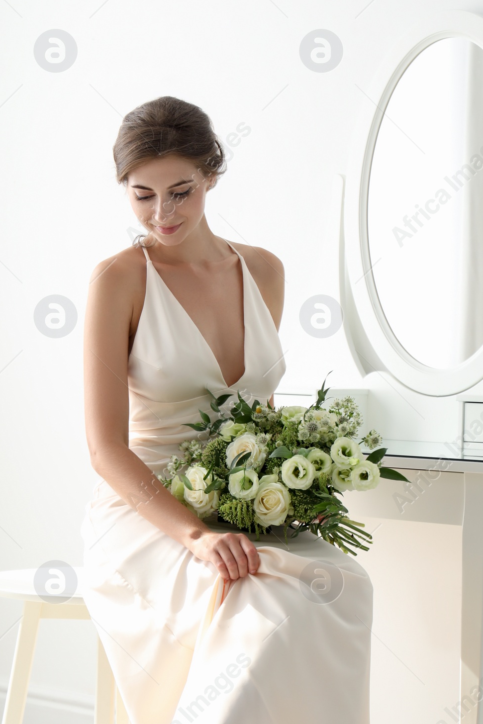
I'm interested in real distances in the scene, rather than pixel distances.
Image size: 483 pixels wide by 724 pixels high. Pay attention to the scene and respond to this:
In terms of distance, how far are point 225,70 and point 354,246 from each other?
726 mm

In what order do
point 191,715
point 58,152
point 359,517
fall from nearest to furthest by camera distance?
point 191,715 < point 359,517 < point 58,152

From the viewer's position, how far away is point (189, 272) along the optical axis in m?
2.68

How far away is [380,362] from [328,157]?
0.61 meters

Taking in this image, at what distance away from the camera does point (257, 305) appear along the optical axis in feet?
8.97

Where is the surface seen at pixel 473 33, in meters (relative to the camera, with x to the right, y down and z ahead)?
(0.58, -0.82, 3.12)

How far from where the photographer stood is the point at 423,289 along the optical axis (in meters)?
3.21

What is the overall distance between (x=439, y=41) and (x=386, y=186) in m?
0.39

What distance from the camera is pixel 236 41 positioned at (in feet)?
11.9

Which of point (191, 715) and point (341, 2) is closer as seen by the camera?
point (191, 715)

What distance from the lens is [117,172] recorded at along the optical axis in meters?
2.53

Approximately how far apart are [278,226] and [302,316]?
11.0 inches

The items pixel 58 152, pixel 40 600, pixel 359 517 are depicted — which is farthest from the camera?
pixel 58 152

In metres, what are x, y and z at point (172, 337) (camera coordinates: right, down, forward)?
(-0.15, -0.05, 2.55)

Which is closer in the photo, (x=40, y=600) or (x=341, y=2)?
(x=40, y=600)

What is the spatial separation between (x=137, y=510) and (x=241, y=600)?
33 centimetres

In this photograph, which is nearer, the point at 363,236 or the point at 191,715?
the point at 191,715

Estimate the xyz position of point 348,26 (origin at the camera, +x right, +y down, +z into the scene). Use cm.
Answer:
(29, -92, 340)

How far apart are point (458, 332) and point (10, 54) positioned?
6.46 ft

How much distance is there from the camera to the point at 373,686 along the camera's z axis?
11.0 ft

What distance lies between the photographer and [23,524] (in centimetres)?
404

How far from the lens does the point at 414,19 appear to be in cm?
328

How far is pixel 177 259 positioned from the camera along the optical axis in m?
2.69
